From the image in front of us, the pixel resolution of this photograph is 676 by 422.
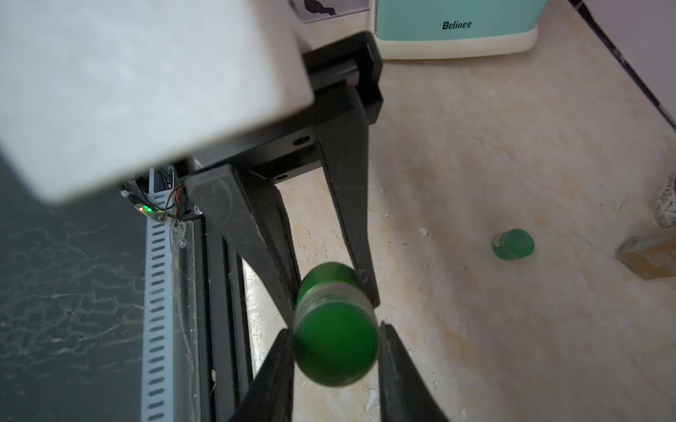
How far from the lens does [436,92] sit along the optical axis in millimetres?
430

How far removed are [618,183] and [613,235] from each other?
8.2cm

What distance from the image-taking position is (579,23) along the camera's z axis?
0.477 m

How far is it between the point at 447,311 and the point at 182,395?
338mm

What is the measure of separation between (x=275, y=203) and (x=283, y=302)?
0.054 meters

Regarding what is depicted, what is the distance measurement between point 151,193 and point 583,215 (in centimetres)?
64.4

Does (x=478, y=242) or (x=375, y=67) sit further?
(x=478, y=242)

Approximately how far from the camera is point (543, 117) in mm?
413

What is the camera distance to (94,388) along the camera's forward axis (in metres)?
0.301

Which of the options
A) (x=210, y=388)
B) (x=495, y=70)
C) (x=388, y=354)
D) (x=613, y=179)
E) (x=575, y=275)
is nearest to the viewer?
(x=388, y=354)

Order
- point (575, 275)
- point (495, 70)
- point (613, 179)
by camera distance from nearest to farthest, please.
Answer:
point (575, 275), point (613, 179), point (495, 70)

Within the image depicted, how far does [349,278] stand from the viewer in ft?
0.348

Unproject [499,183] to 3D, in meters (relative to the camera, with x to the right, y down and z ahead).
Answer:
(0.243, -0.040, 0.378)

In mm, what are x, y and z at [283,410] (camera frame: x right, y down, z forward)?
(-17, 58, 79)

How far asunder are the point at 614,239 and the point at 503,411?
0.267m

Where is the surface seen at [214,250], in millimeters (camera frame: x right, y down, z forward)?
(-178, 52, 353)

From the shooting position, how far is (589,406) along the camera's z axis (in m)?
0.295

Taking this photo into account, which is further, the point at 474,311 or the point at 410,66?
the point at 410,66

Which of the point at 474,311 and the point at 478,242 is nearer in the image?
the point at 474,311

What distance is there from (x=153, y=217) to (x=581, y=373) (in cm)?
56.6

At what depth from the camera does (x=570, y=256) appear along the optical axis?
13.58 inches

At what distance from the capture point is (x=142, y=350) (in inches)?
12.30

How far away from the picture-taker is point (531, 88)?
0.431 m
